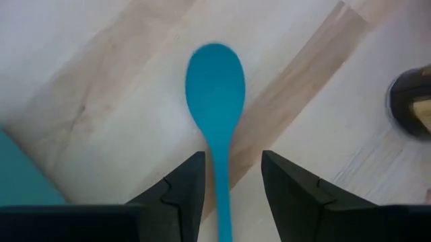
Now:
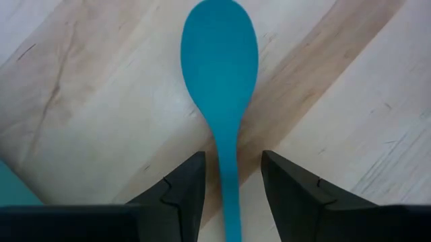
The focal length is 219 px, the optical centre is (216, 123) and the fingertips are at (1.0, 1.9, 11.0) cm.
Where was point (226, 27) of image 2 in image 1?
[221, 65]
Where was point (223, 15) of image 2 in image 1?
[218, 56]
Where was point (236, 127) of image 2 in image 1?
[228, 140]
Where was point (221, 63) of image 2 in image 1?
[217, 91]
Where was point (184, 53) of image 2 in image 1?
[188, 83]
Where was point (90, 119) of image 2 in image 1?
[110, 132]
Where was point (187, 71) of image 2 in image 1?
[190, 97]
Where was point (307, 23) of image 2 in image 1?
[283, 62]
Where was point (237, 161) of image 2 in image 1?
[229, 168]
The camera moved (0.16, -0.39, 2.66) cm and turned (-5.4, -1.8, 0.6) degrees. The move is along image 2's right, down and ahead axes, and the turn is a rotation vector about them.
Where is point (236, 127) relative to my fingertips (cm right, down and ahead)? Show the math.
Same point in image 1: (228, 140)
Lens distortion: small
Without the rotation = (228, 140) rotated by (5.4, 1.8, -0.6) degrees = (235, 119)
Parallax in y = 119 - 127 = -8 px, too small to triangulate
Estimated depth ≈ 10.3 cm
Right of the camera = (x - centre x) * depth / focal length = (236 - 216) * 10.3 / 219 = 0.9 cm
Down from the camera = (y - centre y) * depth / focal length = (127 - 123) * 10.3 / 219 = 0.2 cm
From the fingertips = (right, down, depth) - fingertips = (0.9, 0.2, 10.3) - (1.0, 1.9, 11.0) = (-0.1, -1.7, -0.7) cm
Would the fingertips close on that exact spot? no
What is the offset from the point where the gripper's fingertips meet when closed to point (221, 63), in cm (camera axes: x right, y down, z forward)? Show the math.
Same point in image 1: (217, 91)
Lens distortion: small
Without the rotation = (217, 91) rotated by (5.4, 1.8, -0.6) degrees = (224, 69)
Parallax in y = 69 - 63 = 6 px, too small to triangulate
Estimated depth ≈ 10.0 cm
Right of the camera = (x - centre x) * depth / focal length = (221 - 216) * 10.0 / 219 = 0.2 cm
Down from the camera = (y - centre y) * depth / focal length = (63 - 123) * 10.0 / 219 = -2.7 cm
From the fingertips = (right, down, depth) - fingertips = (0.2, -2.7, 10.0) - (1.0, 1.9, 11.0) = (-0.8, -4.6, -1.0) cm
Would the fingertips close on that exact spot? no
